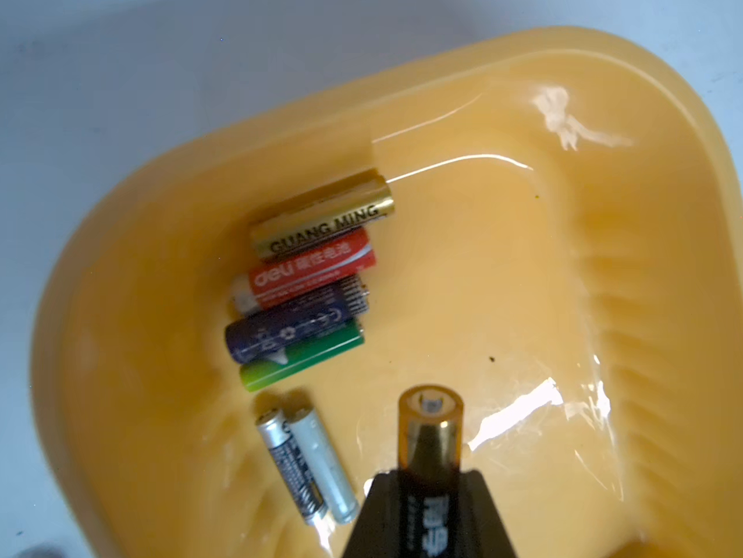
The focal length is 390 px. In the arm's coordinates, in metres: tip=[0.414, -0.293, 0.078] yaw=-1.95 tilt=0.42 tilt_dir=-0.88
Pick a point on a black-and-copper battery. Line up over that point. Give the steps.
Black-and-copper battery: pixel (430, 430)
Where the gripper would land: (430, 487)
Offset right in the picture ≈ -0.003 m
Offset up in the picture ≈ 0.022 m
Picture right, in the arm's axes = (cos(yaw), sin(yaw)) = (cos(-1.95), sin(-1.95)) = (-0.370, -0.929)
Picture up, in the arm's axes = (-sin(yaw), cos(yaw)) = (0.929, -0.370)
Move = offset right · picture right + offset up · picture up = -0.003 · (-0.370, -0.929) + 0.022 · (0.929, -0.370) = (0.022, -0.005) m
New position = tip + move = (0.414, -0.293) + (0.022, -0.005) = (0.436, -0.298) m
Length of the move = √(0.022² + (-0.005)²) = 0.023 m
Already lined up (within 0.02 m)? 0.023 ≥ 0.02, so no
